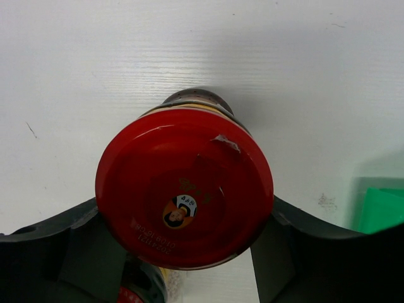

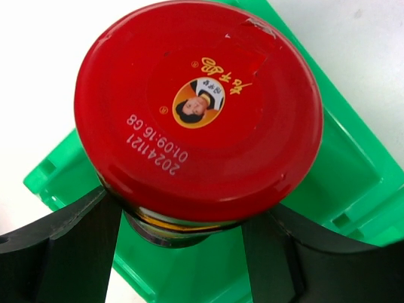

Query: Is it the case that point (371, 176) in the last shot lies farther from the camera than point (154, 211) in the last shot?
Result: Yes.
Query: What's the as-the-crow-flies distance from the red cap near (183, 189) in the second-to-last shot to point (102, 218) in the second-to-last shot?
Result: My estimate is 35 mm.
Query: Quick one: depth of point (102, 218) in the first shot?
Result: 97 mm, roughly.
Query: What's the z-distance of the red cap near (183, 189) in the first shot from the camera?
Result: Roughly 91 mm from the viewpoint.
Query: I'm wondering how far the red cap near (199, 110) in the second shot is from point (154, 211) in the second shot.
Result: Around 27 mm.
